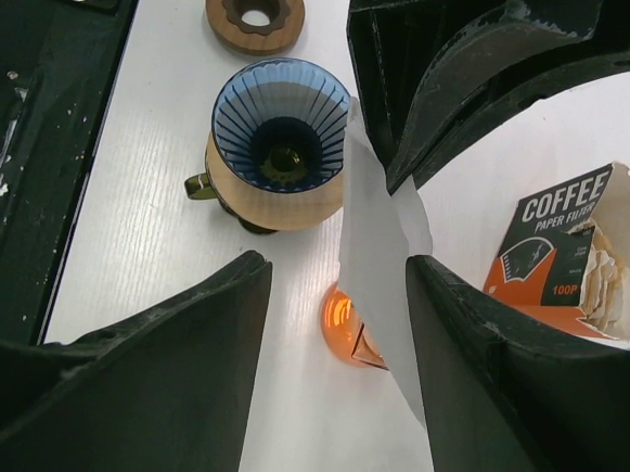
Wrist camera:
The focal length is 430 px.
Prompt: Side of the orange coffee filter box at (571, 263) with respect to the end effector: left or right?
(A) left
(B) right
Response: B

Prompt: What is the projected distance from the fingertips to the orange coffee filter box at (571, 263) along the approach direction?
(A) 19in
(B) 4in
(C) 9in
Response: B

